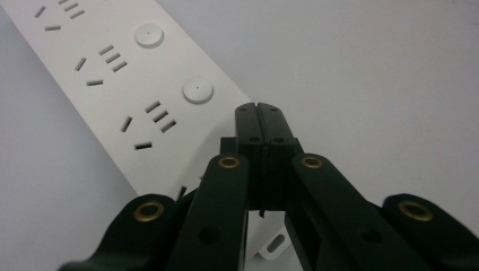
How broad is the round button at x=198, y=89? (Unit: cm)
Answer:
1.4 cm
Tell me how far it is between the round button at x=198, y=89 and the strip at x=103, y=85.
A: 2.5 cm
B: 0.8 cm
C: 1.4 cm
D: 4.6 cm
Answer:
D: 4.6 cm
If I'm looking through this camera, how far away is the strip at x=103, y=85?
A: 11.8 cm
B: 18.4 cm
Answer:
A: 11.8 cm
